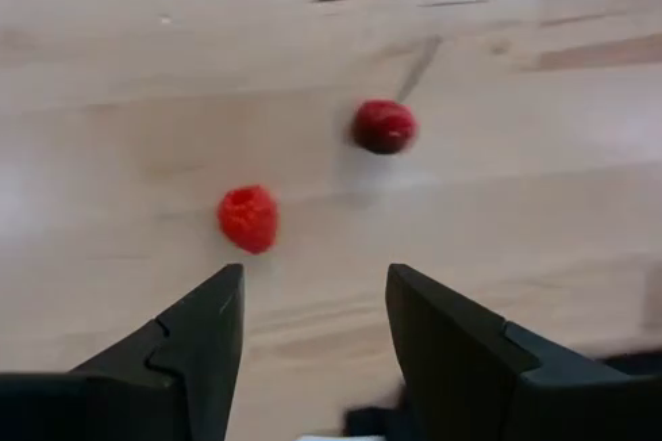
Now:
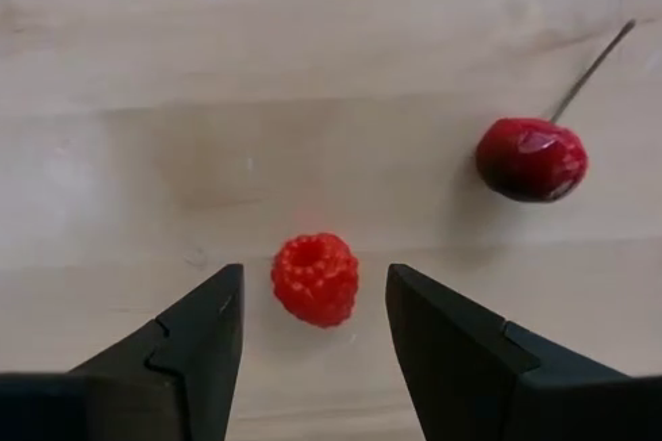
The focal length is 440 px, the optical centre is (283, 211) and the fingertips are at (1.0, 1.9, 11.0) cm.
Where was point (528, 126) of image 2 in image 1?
[384, 105]
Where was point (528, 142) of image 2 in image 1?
[381, 115]
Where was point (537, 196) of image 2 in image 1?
[393, 152]
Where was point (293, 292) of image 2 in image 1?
[233, 223]
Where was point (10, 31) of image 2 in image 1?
[16, 49]
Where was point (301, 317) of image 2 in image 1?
[238, 244]
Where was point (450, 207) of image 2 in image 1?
[337, 163]
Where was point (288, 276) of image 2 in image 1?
[228, 213]
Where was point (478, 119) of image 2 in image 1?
[348, 103]
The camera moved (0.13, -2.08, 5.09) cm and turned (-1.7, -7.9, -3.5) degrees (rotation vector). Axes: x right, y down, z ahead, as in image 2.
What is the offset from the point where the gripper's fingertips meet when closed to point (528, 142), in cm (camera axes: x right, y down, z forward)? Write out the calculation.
Match in image 1: (381, 115)
Lens distortion: small
Without the rotation = (381, 115) rotated by (1.7, 7.9, 3.5) degrees = (455, 105)
Parallax in x = 455 - 528 = -73 px
Pixels from centre = 455 - 283 = 172 px
Depth = (focal length · move right - pixels from centre · move ahead) / parallax = (440 · 0.13 - 172 · 5.09) / (-73) = (57.2 - 875.48) / (-73) = -818.28 / (-73) = 11.2 cm
Right of the camera = (x - centre x) · depth / focal length = (528 - 283) · 11.2 / 440 = 6.2 cm
Down from the camera = (y - centre y) · depth / focal length = (142 - 211) · 11.2 / 440 = -1.8 cm
From the fingertips = (right, down, depth) - fingertips = (6.2, -1.8, 11.2) - (1.0, 1.9, 11.0) = (5.2, -3.7, 0.2) cm
Between the fingers? no
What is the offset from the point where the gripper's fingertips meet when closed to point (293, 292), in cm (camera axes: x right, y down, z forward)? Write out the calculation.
Match in image 1: (233, 223)
Lens distortion: small
Without the rotation = (233, 223) rotated by (1.7, 7.9, 3.5) degrees = (294, 209)
Parallax in y = 209 - 292 = -83 px
Pixels from centre = 209 - 211 = -2 px
Depth = (focal length · move down - pixels from centre · move ahead) / parallax = (440 · (-2.08) - (-2) · 5.09) / (-83) = (-915.2 - (-10.18)) / (-83) = -905.02 / (-83) = 10.9 cm
Right of the camera = (x - centre x) · depth / focal length = (293 - 283) · 10.9 / 440 = 0.2 cm
Down from the camera = (y - centre y) · depth / focal length = (292 - 211) · 10.9 / 440 = 2.0 cm
From the fingertips = (right, down, depth) - fingertips = (0.2, 2.0, 10.9) - (1.0, 1.9, 11.0) = (-0.8, 0.1, -0.1) cm
Between the fingers? yes
